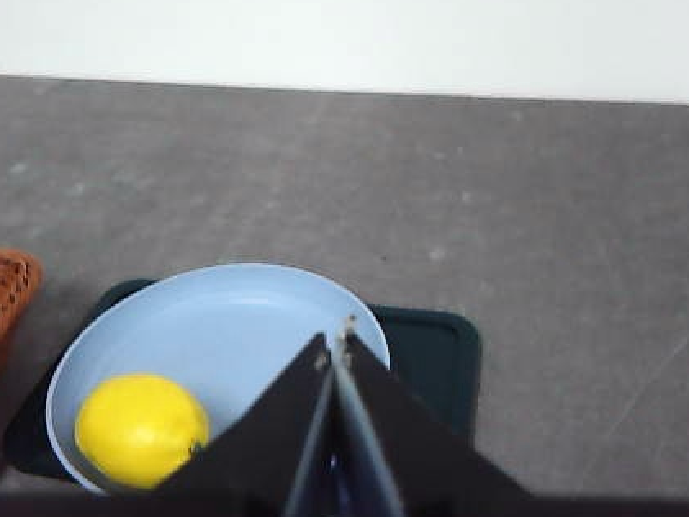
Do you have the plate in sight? Yes.
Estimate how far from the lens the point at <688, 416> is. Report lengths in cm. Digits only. 43.9
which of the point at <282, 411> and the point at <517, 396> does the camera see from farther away point at <517, 396>
